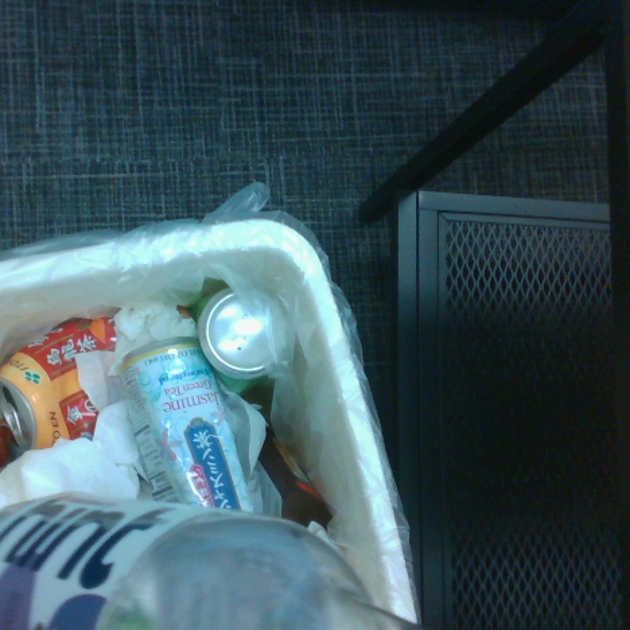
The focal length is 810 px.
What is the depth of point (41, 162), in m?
0.836
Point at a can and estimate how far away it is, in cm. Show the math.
Location: (43, 404)
Edges: (48, 335), (74, 438)
Apparent size = √((74 − 48)² + (438 − 335)²) = 106 px
True size ≈ 7.2 cm
Distance from the camera = focal length × true size / apparent size = 810 × 7.2 / 106 = 55.0 cm
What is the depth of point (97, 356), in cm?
56.3
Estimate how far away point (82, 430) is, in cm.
55.1
